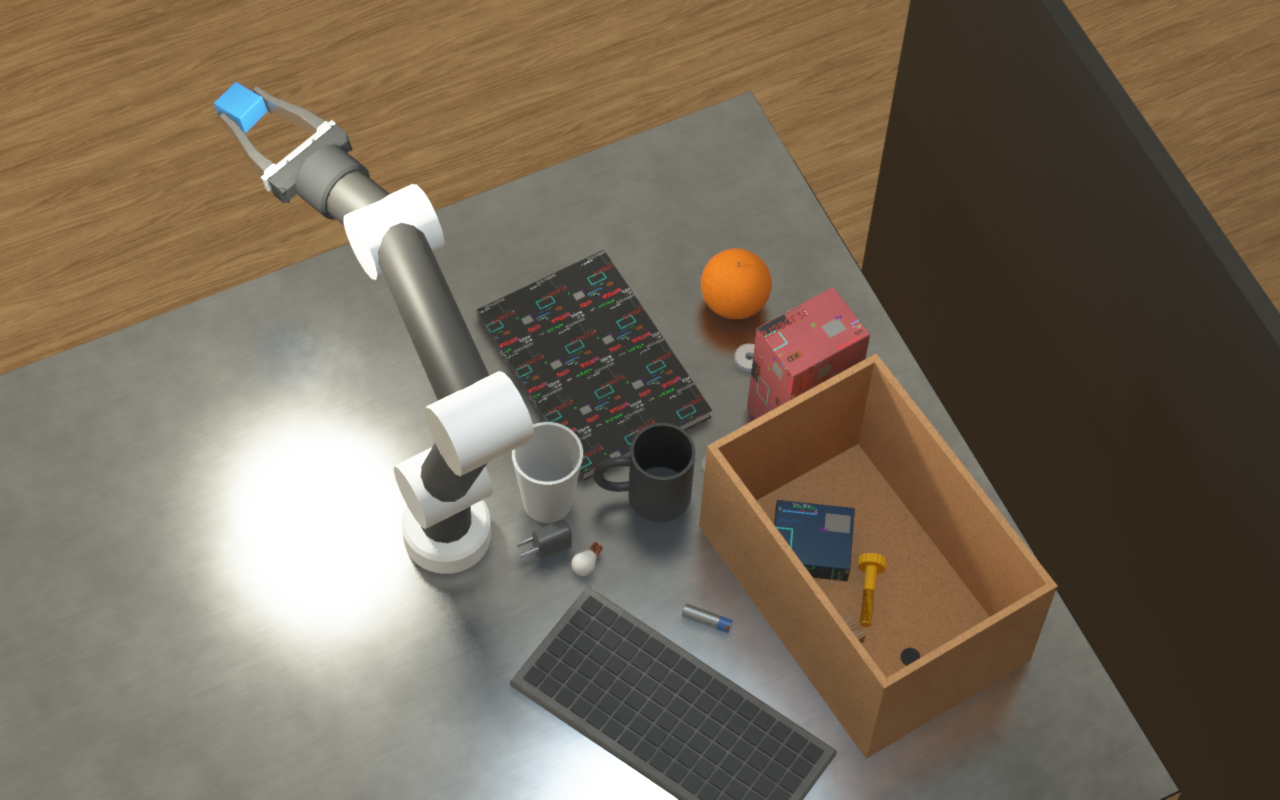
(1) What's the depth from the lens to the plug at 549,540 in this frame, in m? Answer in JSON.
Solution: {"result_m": 2.8}
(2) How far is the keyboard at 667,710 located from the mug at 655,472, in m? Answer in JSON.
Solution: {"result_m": 0.3}
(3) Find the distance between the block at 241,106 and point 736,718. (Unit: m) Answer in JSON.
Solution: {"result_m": 0.8}
